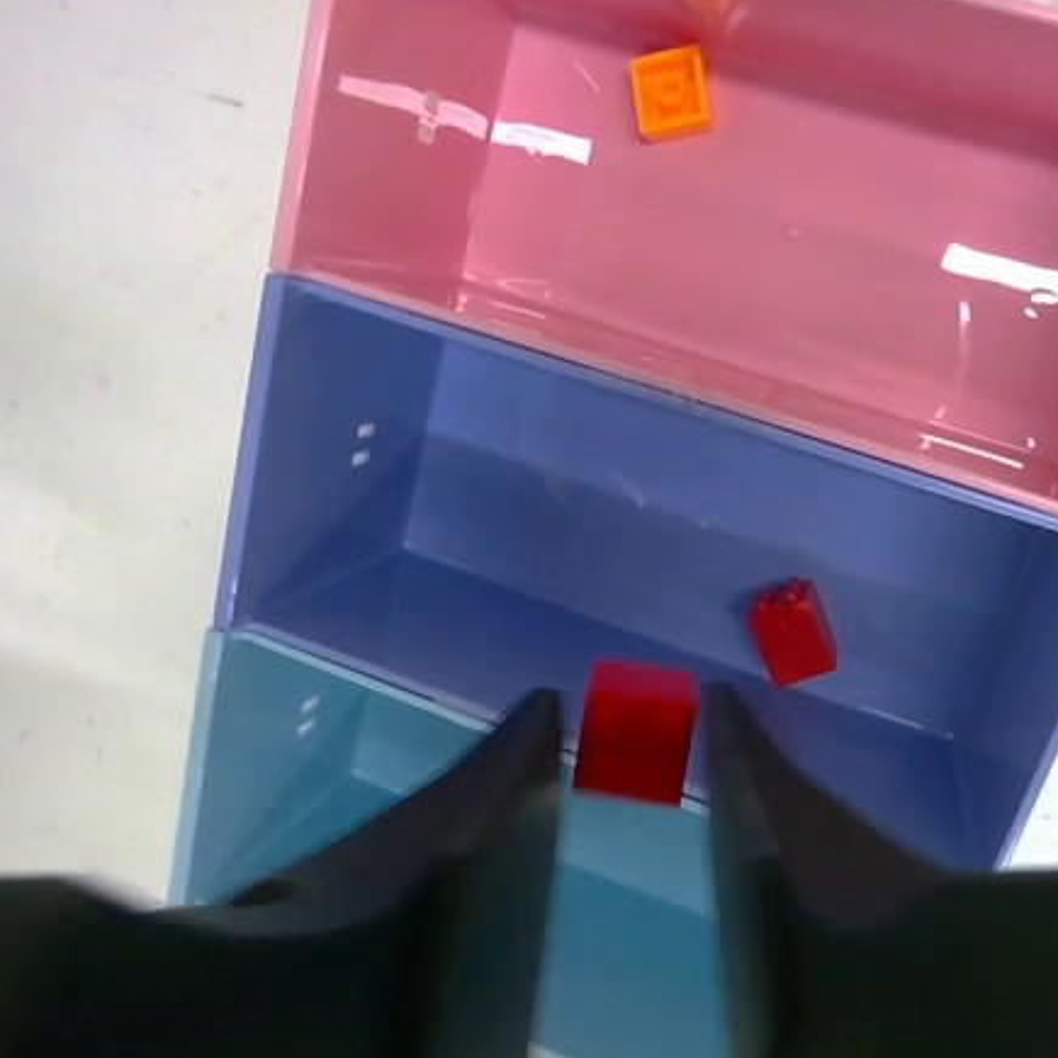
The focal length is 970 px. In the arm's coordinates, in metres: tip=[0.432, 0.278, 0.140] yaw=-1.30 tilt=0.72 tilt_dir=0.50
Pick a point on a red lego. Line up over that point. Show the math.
Red lego: at (636, 728)
Where the gripper would land: (632, 705)
Gap right in the image ~ 0.001 m
Gap up in the image ~ -0.002 m
Image right, in the arm's axes = (cos(yaw), sin(yaw)) = (cos(-1.30), sin(-1.30)) = (0.267, -0.964)
Image up, in the arm's axes = (-sin(yaw), cos(yaw)) = (0.964, 0.267)
Move = gap right * image right + gap up * image up = 0.001 * (0.267, -0.964) + (-0.002) * (0.964, 0.267) = (-0.002, -0.001) m
Target = tip + move = (0.432, 0.278) + (-0.002, -0.001) = (0.430, 0.277) m
Length of the move = sqrt((-0.002)**2 + (-0.001)**2) = 0.002 m
Lined up already (within 0.02 m)? 0.002 < 0.02, so yes
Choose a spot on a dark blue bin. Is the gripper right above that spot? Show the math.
Dark blue bin: at (541, 538)
Where the gripper would land: (632, 705)
Gap right in the image ~ -0.050 m
Gap up in the image ~ 0.012 m
Image right, in the arm's axes = (cos(yaw), sin(yaw)) = (cos(-1.30), sin(-1.30)) = (0.267, -0.964)
Image up, in the arm's axes = (-sin(yaw), cos(yaw)) = (0.964, 0.267)
Move = gap right * image right + gap up * image up = -0.050 * (0.267, -0.964) + 0.012 * (0.964, 0.267) = (-0.002, 0.051) m
Target = tip + move = (0.432, 0.278) + (-0.002, 0.051) = (0.430, 0.329) m
Length of the move = sqrt((-0.002)**2 + 0.051**2) = 0.051 m
Lined up (within 0.02 m)? 0.051 >= 0.02, so no
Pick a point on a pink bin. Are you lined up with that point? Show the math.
Pink bin: at (857, 259)
Where the gripper would land: (632, 705)
Gap right in the image ~ 0.031 m
Gap up in the image ~ 0.079 m
Image right, in the arm's axes = (cos(yaw), sin(yaw)) = (cos(-1.30), sin(-1.30)) = (0.267, -0.964)
Image up, in the arm's axes = (-sin(yaw), cos(yaw)) = (0.964, 0.267)
Move = gap right * image right + gap up * image up = 0.031 * (0.267, -0.964) + 0.079 * (0.964, 0.267) = (0.084, -0.009) m
Target = tip + move = (0.432, 0.278) + (0.084, -0.009) = (0.516, 0.269) m
Length of the move = sqrt(0.084**2 + (-0.009)**2) = 0.084 m
Lined up (within 0.02 m)? 0.084 >= 0.02, so no
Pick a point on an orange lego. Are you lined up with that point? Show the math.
Orange lego: at (670, 93)
Where the gripper would land: (632, 705)
Gap right in the image ~ -0.011 m (measured parallel to the ground, though from here the point appears right of the landing spot)
Gap up in the image ~ 0.116 m
Image right, in the arm's axes = (cos(yaw), sin(yaw)) = (cos(-1.30), sin(-1.30)) = (0.267, -0.964)
Image up, in the arm's axes = (-sin(yaw), cos(yaw)) = (0.964, 0.267)
Move = gap right * image right + gap up * image up = -0.011 * (0.267, -0.964) + 0.116 * (0.964, 0.267) = (0.109, 0.042) m
Target = tip + move = (0.432, 0.278) + (0.109, 0.042) = (0.541, 0.320) m
Length of the move = sqrt(0.109**2 + 0.042**2) = 0.117 m
Lined up (within 0.02 m)? 0.117 >= 0.02, so no
